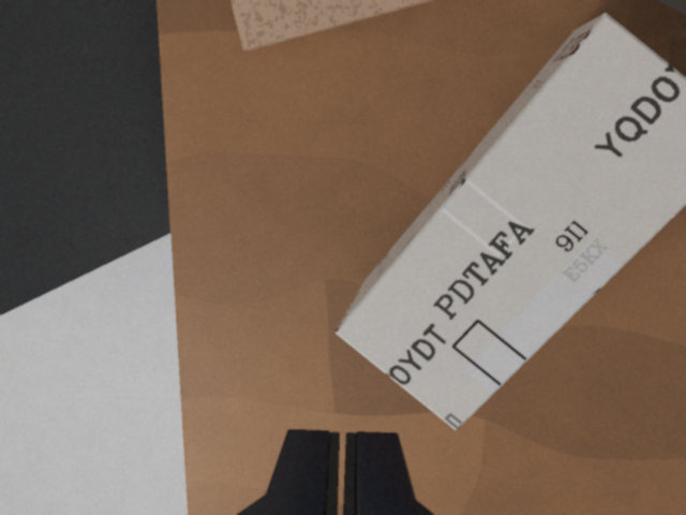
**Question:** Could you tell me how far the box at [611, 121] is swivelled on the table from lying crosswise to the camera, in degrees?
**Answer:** Approx. 53°.

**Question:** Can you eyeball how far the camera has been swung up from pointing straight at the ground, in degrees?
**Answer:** Approx. 19°.

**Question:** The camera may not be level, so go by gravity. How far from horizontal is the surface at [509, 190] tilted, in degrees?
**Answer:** Approx. 0°.

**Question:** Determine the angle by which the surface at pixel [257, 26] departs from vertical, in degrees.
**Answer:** Approx. 90°.

